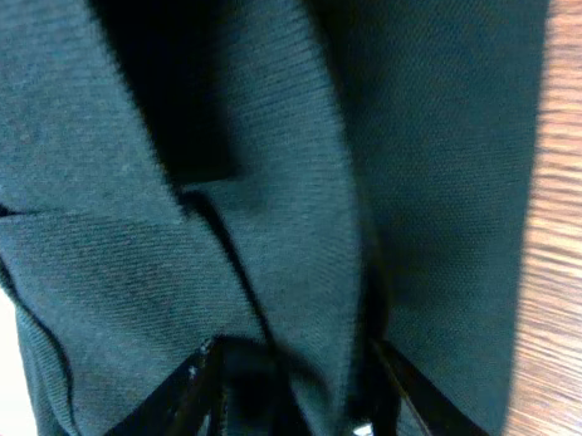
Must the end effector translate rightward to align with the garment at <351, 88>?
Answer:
Yes
